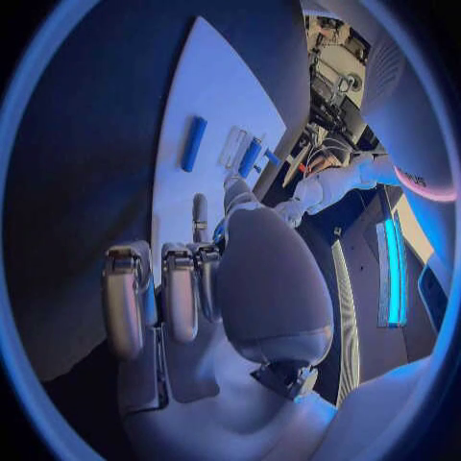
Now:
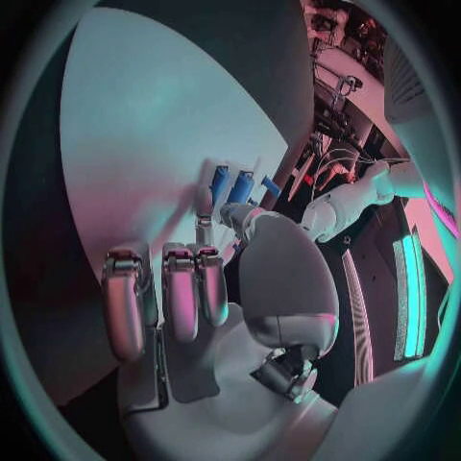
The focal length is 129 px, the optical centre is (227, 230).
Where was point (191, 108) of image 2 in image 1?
[235, 88]
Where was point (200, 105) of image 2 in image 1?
[239, 87]
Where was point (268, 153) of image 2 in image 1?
[270, 130]
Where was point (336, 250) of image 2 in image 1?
[326, 238]
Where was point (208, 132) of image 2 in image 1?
[240, 104]
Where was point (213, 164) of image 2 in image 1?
[238, 128]
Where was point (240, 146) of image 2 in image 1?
[254, 119]
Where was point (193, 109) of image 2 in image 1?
[235, 89]
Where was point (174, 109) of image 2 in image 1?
[227, 86]
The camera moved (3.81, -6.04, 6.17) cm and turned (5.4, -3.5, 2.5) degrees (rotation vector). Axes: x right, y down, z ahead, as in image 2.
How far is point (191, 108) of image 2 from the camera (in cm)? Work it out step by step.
In image 1: (235, 88)
Lens distortion: too large to triangulate
Depth: about 7.7 cm
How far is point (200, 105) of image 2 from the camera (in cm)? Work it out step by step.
In image 1: (239, 87)
Lens distortion: too large to triangulate
Depth: about 8.0 cm
